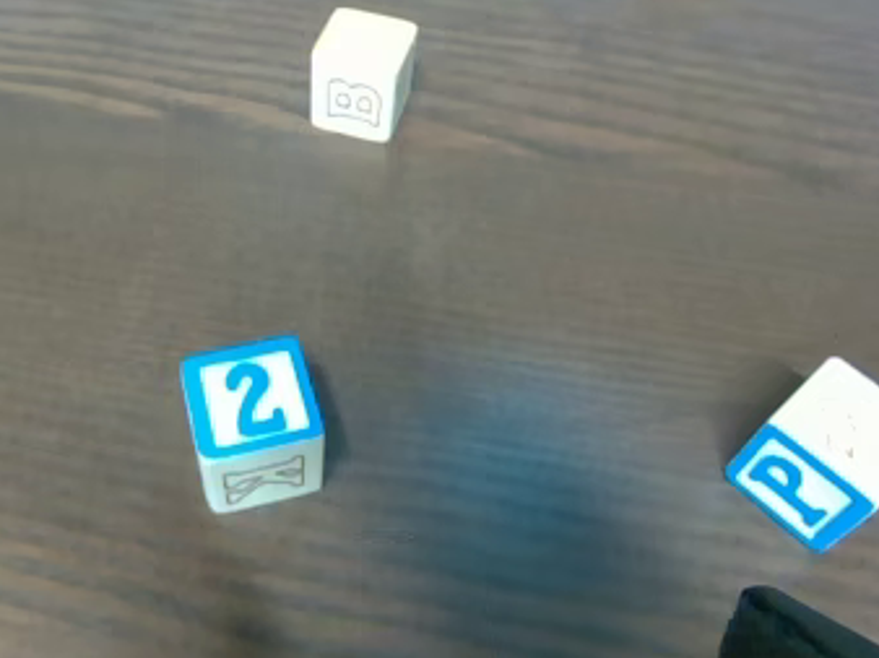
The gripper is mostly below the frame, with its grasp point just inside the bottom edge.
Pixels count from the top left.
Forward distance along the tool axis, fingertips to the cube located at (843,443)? 9.7 centimetres
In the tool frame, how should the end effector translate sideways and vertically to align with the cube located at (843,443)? Right by 12.4 centimetres; down by 3.9 centimetres
